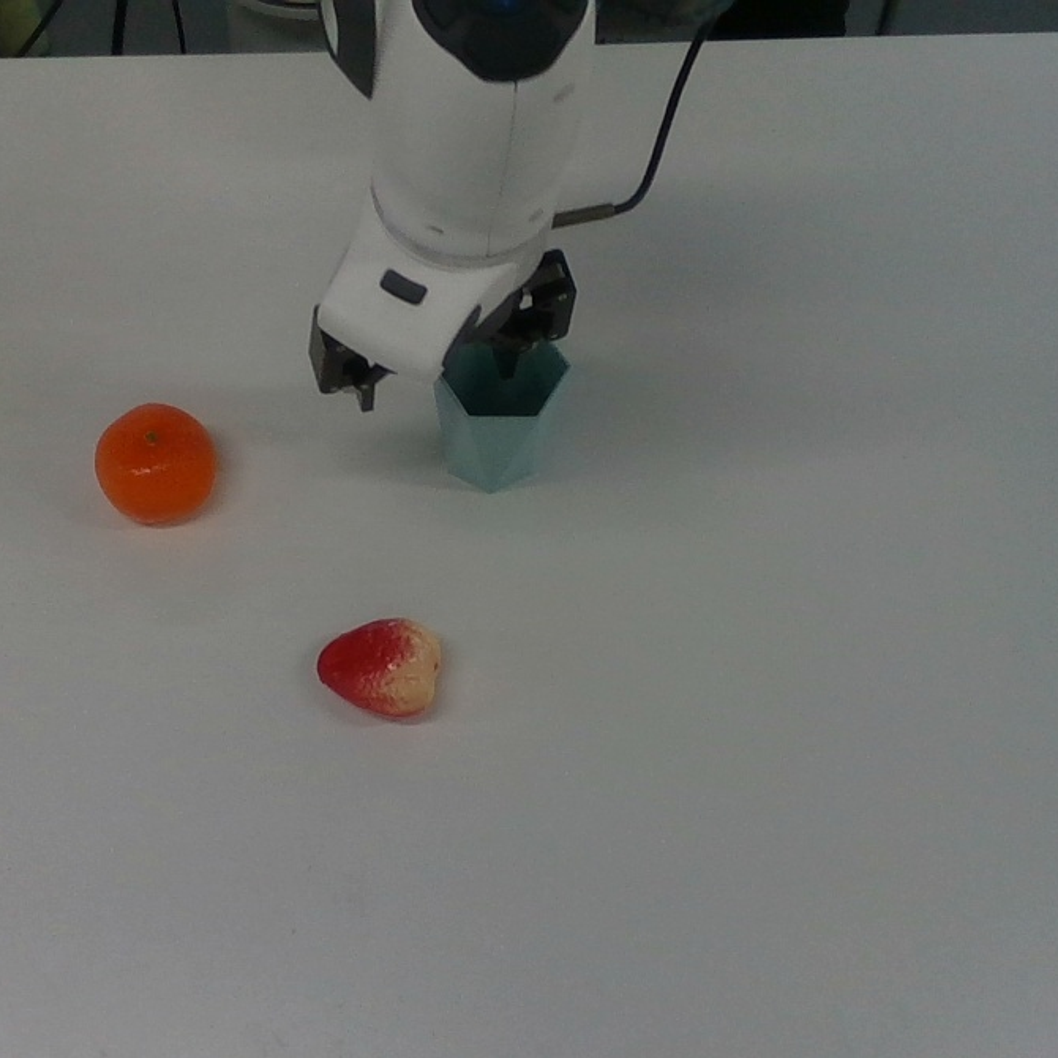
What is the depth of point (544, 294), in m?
0.772
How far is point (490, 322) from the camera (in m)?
0.713
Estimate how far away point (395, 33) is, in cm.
53.1
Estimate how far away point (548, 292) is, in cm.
76.4
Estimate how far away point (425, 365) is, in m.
0.641
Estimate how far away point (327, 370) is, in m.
0.771
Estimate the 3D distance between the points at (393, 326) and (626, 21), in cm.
16.8
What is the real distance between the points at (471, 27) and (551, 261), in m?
0.255
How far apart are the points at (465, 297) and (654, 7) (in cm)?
14.9
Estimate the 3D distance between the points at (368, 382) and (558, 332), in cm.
11.2
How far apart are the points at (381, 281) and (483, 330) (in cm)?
9.2
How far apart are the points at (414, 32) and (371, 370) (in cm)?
28.1
